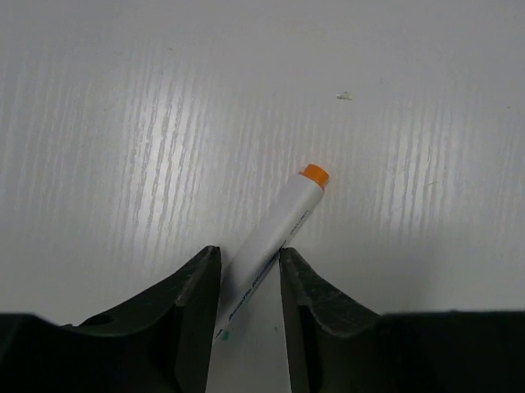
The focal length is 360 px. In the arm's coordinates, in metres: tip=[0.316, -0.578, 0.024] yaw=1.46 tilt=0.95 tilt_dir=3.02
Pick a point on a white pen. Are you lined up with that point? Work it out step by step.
White pen: pixel (278, 223)
Where the gripper would land if it went straight down: (248, 253)
Error right in the image ≈ 0.012 m
Error up in the image ≈ 0.012 m
Image right, in the arm's axes = (cos(yaw), sin(yaw)) = (cos(1.46), sin(1.46)) = (0.111, 0.994)
Image up, in the arm's axes = (-sin(yaw), cos(yaw)) = (-0.994, 0.111)
Move = error right × image right + error up × image up = 0.012 × (0.111, 0.994) + 0.012 × (-0.994, 0.111) = (-0.011, 0.013) m
New position = tip + move = (0.316, -0.578) + (-0.011, 0.013) = (0.305, -0.565) m
Distance to move = √((-0.011)² + 0.013²) = 0.017 m
Lined up (within 0.02 m)? 0.017 < 0.02, so yes
